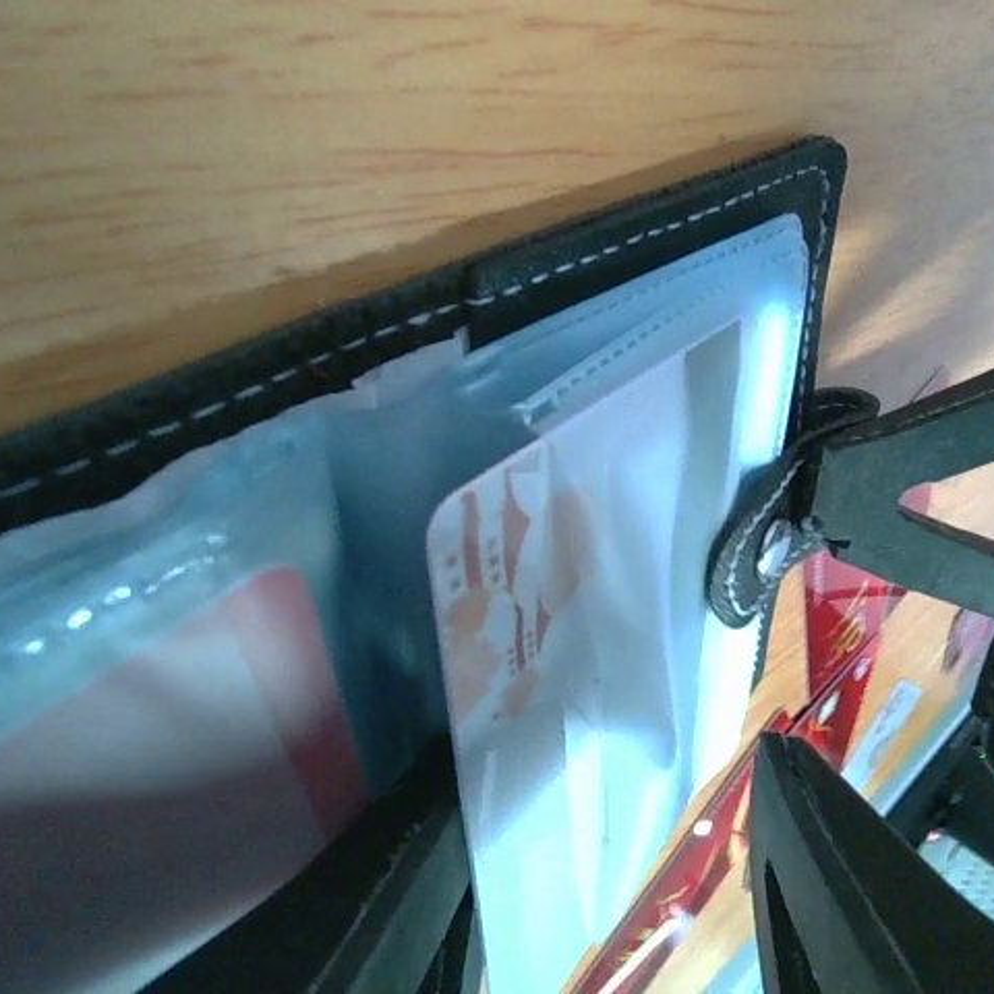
horizontal and vertical end effector correction for the red card at (228, 663):
31 mm left; 32 mm up
wrist-cam fingertip alignment to the pale card at (553, 622):
7 mm left; 26 mm up
